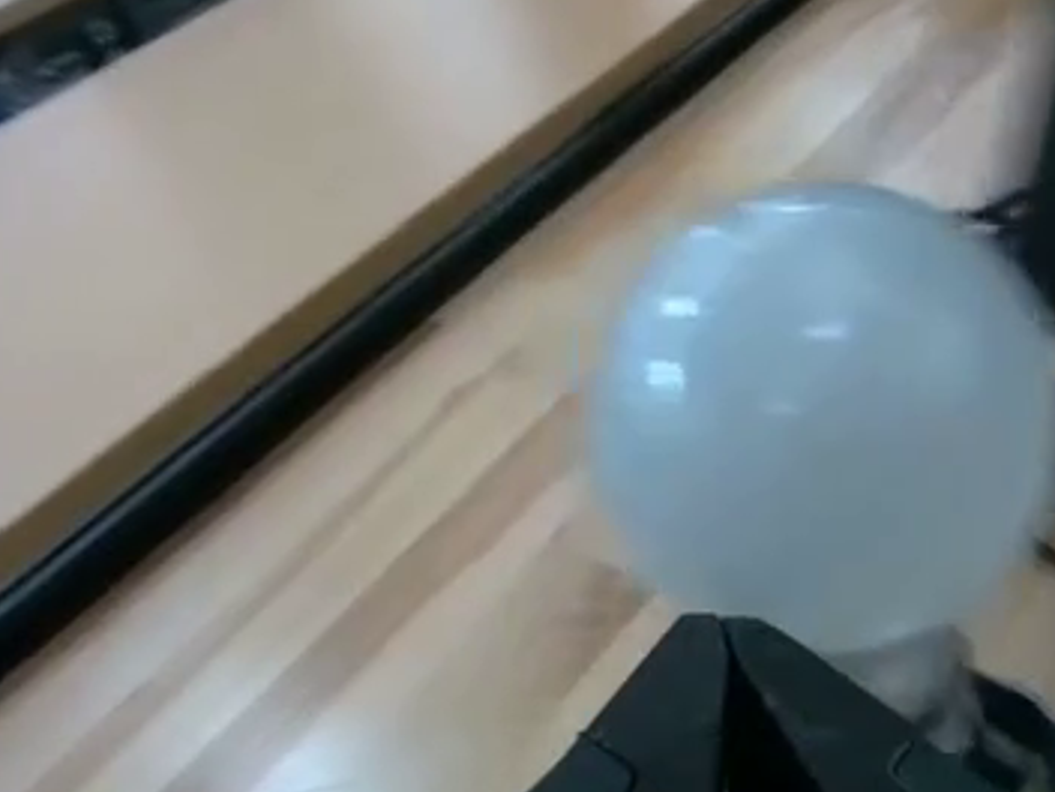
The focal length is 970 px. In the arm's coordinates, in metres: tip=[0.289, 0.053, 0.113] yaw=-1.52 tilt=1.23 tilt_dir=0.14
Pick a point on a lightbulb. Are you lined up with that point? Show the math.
Lightbulb: at (828, 424)
Where the gripper would land if it went straight down: below the image
Gap right in the image ≈ 0.016 m
Gap up in the image ≈ 0.015 m
Image right, in the arm's axes = (cos(yaw), sin(yaw)) = (cos(-1.52), sin(-1.52)) = (0.051, -0.999)
Image up, in the arm's axes = (-sin(yaw), cos(yaw)) = (0.999, 0.051)
Move = gap right × image right + gap up × image up = 0.016 × (0.051, -0.999) + 0.015 × (0.999, 0.051) = (0.016, -0.015) m
New position = tip + move = (0.289, 0.053) + (0.016, -0.015) = (0.305, 0.038) m
Distance to move = √(0.016² + (-0.015)²) = 0.022 m
Lined up (within 0.02 m)? 0.022 ≥ 0.02, so no
